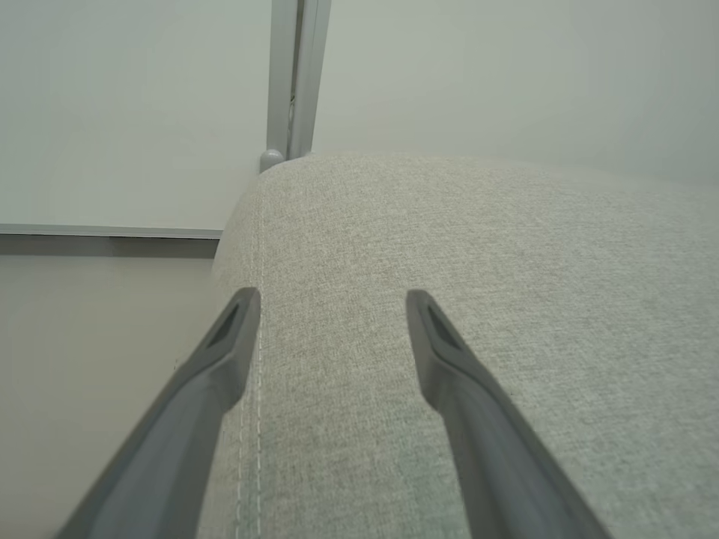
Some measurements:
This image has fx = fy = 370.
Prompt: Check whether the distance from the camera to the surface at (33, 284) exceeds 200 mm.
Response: Yes

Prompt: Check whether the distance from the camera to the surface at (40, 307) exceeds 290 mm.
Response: Yes

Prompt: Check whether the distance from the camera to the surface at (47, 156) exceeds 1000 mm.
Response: No

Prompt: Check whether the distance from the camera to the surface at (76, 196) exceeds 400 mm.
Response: Yes

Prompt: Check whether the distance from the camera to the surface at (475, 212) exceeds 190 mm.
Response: Yes

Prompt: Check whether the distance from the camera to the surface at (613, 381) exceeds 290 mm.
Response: No

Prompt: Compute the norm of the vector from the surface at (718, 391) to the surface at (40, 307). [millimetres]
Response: approx 754 mm

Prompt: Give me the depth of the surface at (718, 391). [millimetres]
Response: 151 mm or so.

